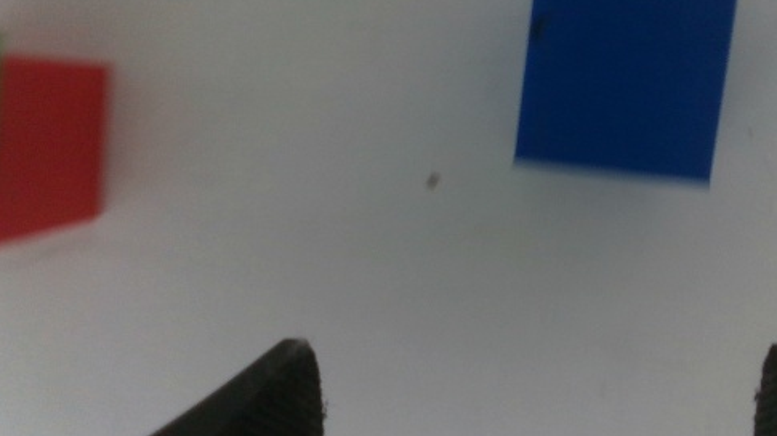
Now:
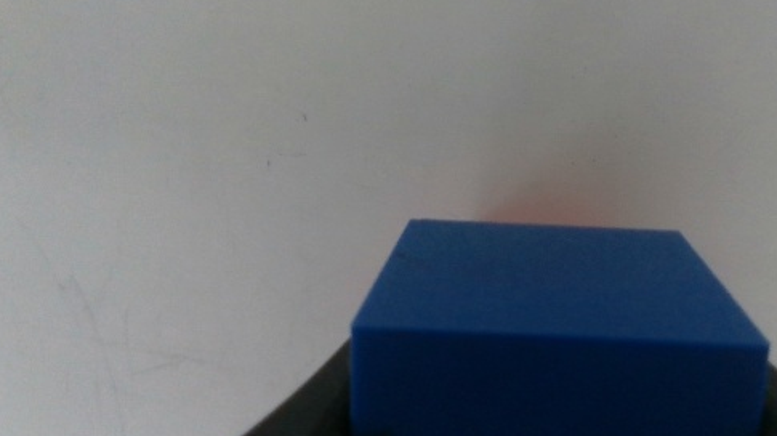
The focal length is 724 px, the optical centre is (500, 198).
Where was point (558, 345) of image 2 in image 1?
moved
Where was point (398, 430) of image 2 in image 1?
moved
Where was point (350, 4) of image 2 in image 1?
out of view
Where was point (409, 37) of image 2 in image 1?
out of view
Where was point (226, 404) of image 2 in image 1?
out of view
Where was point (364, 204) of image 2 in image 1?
out of view
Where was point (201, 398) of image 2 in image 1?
out of view
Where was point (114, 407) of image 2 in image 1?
out of view
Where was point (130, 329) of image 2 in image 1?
out of view
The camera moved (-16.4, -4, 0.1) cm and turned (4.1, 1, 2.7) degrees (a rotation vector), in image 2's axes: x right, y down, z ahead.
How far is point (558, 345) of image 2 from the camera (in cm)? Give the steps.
In image 1: it moved, so can't triangulate
Depth ≈ 9.9 cm
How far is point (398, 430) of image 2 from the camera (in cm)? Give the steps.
In image 1: it moved, so can't triangulate
Depth ≈ 9.9 cm
